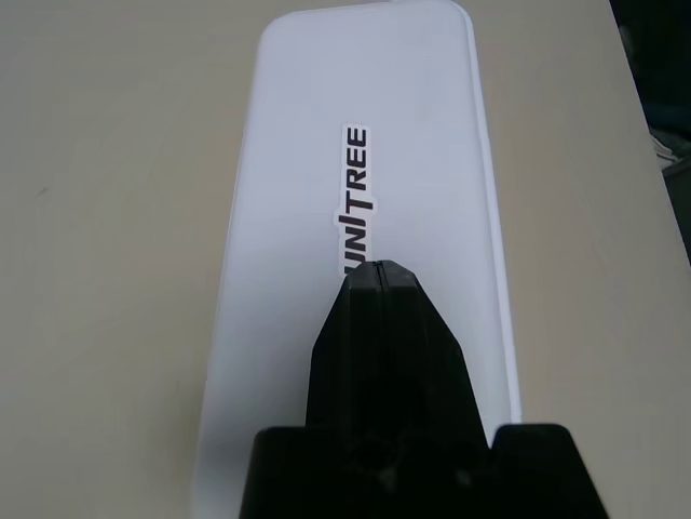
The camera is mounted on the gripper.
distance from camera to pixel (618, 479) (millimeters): 115
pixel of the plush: Not in frame
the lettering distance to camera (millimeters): 138
